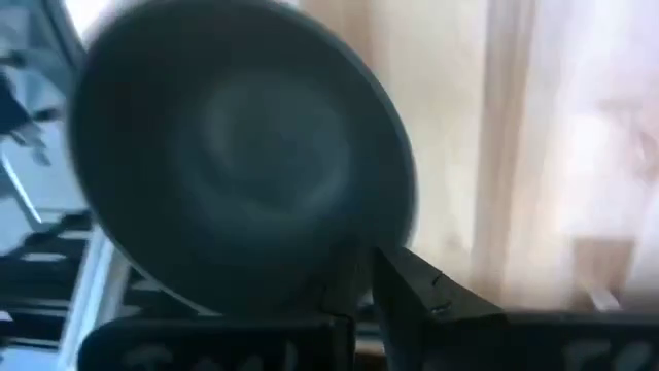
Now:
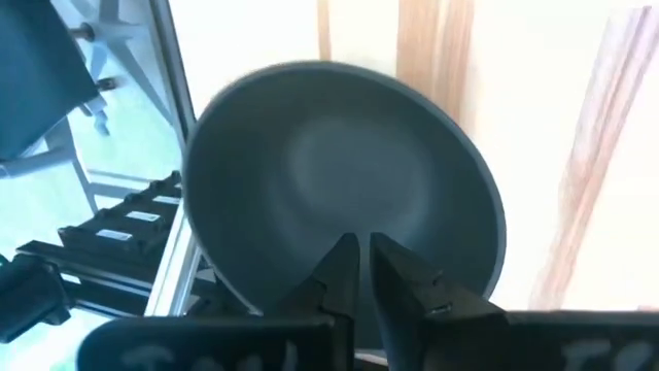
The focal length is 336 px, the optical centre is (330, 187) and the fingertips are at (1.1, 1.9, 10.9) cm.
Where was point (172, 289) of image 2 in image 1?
[97, 303]
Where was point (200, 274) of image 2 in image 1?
[134, 286]
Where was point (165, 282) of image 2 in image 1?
[89, 300]
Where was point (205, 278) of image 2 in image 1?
[140, 288]
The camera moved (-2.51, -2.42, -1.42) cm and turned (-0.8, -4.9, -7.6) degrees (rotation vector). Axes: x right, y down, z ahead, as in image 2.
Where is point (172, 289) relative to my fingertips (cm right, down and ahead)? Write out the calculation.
In image 1: (97, 303)
Lens distortion: small
Corrected for the turn = (97, 303) rotated by (0.8, 4.9, 7.6) degrees = (126, 264)
Shift in x = 126 − 172 = -46 px
Pixels from centre = 126 − 330 = -204 px
Depth = (focal length × move right − pixels from centre × move ahead) / shift = (336 × (-2.51) − (-204) × (-1.42)) / (-46) = (-843.36 − 289.68) / (-46) = -1133.04 / (-46) = 24.6 cm
Right of the camera = (x − centre x) × depth / focal length = (172 − 330) × 24.6 / 336 = -11.6 cm
Down from the camera = (y − centre y) × depth / focal length = (289 − 187) × 24.6 / 336 = 7.5 cm
From the fingertips = (right, down, depth) − fingertips = (-11.6, 7.5, 24.6) − (1.1, 1.9, 10.9) = (-12.7, 5.6, 13.7) cm
If I closed now, would that point be between the fingertips? no
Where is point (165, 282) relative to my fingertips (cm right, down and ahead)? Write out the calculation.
In image 1: (89, 300)
Lens distortion: small
Corrected for the turn = (89, 300) rotated by (0.8, 4.9, 7.6) degrees = (119, 260)
Shift in x = 119 − 165 = -46 px
Pixels from centre = 119 − 330 = -211 px
Depth = (focal length × move right − pixels from centre × move ahead) / shift = (336 × (-2.51) − (-211) × (-1.42)) / (-46) = (-843.36 − 299.62) / (-46) = -1142.98 / (-46) = 24.8 cm
Right of the camera ≈ -12.3 cm
Down from the camera ≈ 7.1 cm
From the fingertips = (right, down, depth) − fingertips = (-12.3, 7.1, 24.8) − (1.1, 1.9, 10.9) = (-13.4, 5.2, 13.9) cm
If I closed now, would that point be between the fingertips? no
